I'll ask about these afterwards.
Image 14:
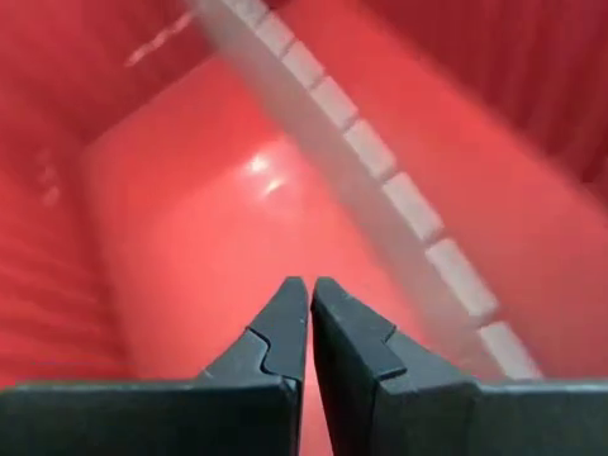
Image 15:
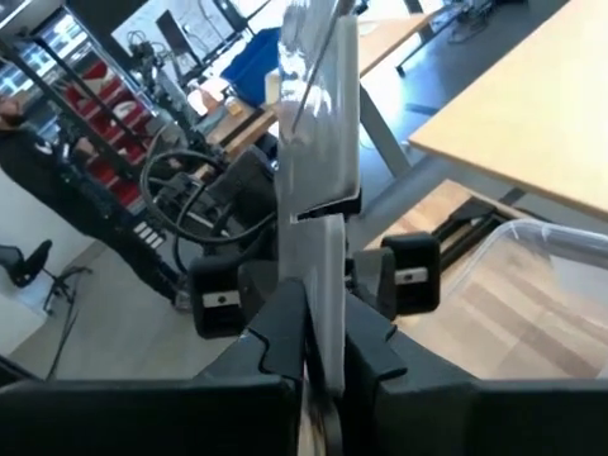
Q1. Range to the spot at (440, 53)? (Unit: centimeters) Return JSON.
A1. {"value_cm": 344.7}

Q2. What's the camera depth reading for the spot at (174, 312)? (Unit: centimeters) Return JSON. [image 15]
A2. {"value_cm": 299.3}

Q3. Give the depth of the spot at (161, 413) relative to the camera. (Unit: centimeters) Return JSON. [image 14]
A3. {"value_cm": 3.4}

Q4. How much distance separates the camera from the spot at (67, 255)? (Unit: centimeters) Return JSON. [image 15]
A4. {"value_cm": 468.1}

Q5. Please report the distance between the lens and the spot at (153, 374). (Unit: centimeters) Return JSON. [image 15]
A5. {"value_cm": 259.3}

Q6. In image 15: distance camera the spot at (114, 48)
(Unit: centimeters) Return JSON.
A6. {"value_cm": 394.0}

